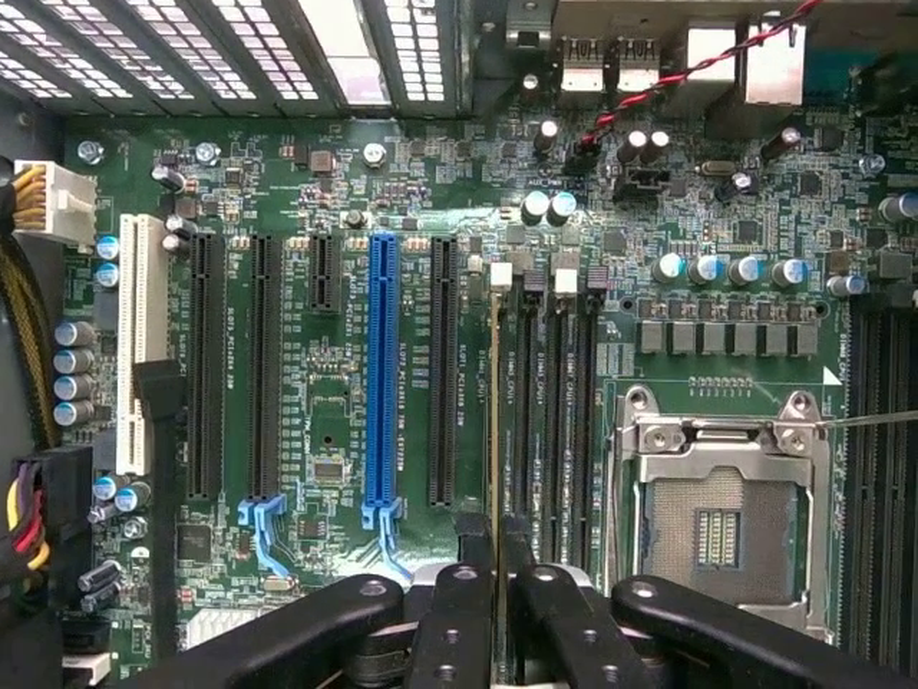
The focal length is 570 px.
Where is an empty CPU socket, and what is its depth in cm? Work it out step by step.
Position in the image: (726, 524)
Edge pixels: (636, 502), (826, 512)
Span in pixels = sqrt((826 - 636)^2 + (512 - 502)^2) = 190 px
True span ≈ 6.6 cm
Depth = focal length * true span / span in pixels = 570 * 6.6 / 190 = 19.8 cm
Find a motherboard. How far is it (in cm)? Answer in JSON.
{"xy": [330, 358], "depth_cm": 19.8}
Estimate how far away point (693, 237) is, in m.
0.194
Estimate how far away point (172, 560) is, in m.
0.196
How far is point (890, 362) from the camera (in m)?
0.189
